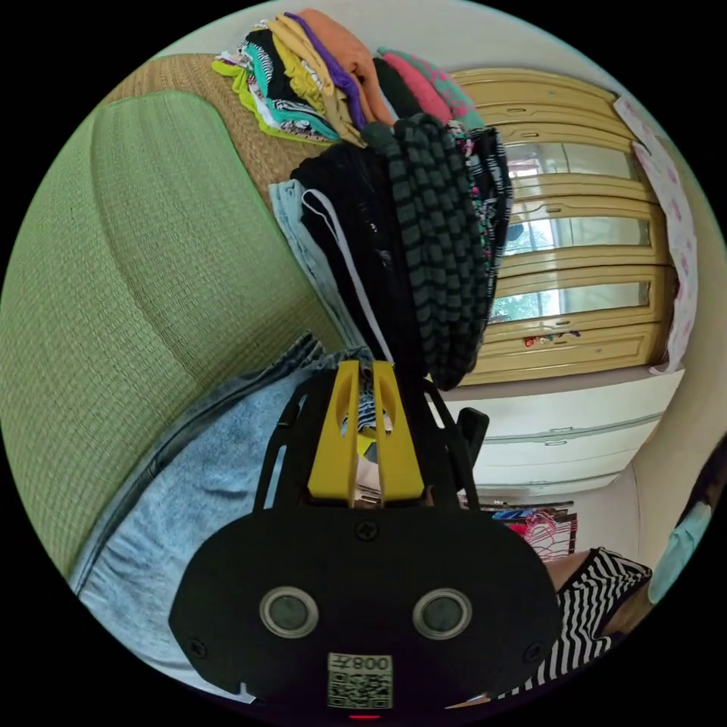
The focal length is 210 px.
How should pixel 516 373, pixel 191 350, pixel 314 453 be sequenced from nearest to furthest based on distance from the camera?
pixel 314 453
pixel 191 350
pixel 516 373

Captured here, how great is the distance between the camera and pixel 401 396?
3.84 inches

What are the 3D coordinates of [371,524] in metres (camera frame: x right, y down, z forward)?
(0.001, 0.042, 0.048)

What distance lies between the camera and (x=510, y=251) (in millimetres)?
801

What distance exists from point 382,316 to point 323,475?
0.279 metres

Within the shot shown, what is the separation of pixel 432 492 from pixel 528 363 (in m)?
1.472

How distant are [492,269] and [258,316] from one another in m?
0.292

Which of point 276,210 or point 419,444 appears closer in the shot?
point 419,444

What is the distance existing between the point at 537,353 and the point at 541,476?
1.634 m

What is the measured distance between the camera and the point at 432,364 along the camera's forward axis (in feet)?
1.110

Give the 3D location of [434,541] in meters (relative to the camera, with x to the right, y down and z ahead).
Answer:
(0.017, 0.045, 0.043)

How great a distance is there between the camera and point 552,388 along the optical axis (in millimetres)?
1123

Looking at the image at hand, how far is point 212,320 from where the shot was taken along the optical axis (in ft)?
0.587

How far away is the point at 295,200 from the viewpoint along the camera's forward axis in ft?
0.740

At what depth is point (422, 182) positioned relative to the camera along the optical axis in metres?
0.173

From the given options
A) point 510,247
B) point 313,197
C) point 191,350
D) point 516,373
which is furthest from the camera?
point 516,373

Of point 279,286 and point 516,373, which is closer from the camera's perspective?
point 279,286

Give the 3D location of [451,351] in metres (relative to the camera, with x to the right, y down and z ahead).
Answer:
(0.131, -0.029, 0.317)

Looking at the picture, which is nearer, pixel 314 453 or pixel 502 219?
pixel 314 453

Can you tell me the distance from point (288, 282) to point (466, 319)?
249 mm

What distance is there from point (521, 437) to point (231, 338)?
2.028 m

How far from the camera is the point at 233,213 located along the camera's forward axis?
190 mm

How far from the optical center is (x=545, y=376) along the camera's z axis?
1.138m
